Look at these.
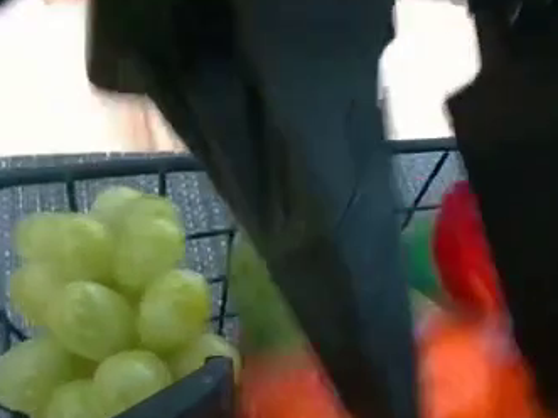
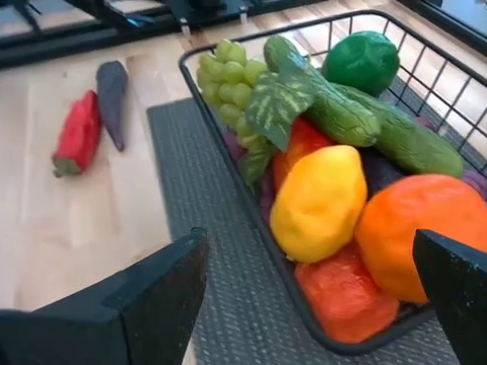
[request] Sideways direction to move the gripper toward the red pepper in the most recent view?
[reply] left
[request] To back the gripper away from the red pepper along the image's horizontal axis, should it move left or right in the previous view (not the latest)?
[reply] left
